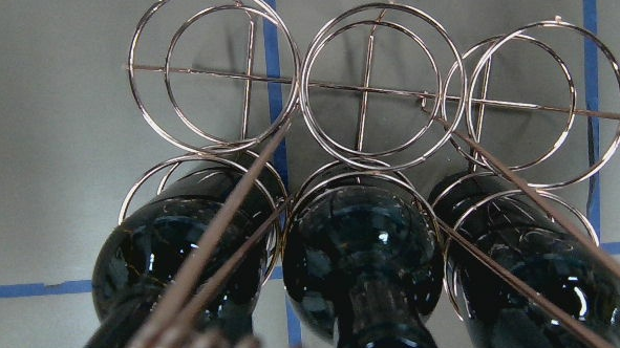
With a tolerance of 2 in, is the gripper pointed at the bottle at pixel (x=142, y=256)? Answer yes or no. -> no
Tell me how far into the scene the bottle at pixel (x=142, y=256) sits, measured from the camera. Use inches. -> That's 7.5 in.
